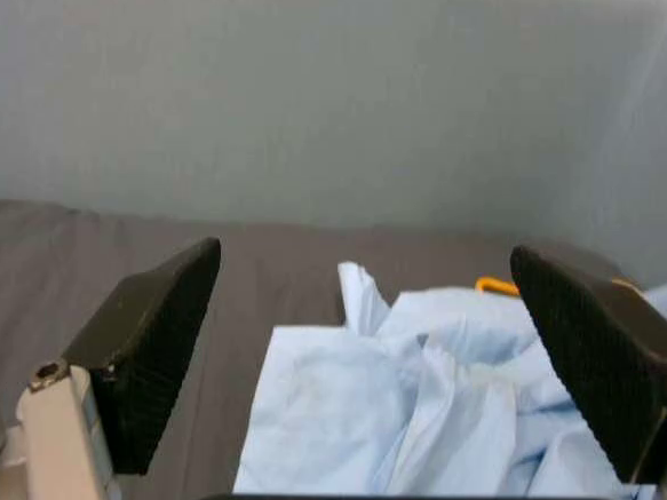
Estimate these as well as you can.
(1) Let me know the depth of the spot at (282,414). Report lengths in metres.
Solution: Around 0.309 m.
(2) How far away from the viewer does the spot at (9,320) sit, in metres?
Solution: It's about 0.378 m away.
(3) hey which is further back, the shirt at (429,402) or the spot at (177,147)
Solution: Looks like the spot at (177,147).
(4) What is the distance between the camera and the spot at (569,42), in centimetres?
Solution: Maybe 62.2 cm.
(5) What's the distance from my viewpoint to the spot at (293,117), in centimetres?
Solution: 59.4 cm.
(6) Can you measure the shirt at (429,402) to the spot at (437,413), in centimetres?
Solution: It comes to 0.9 cm.
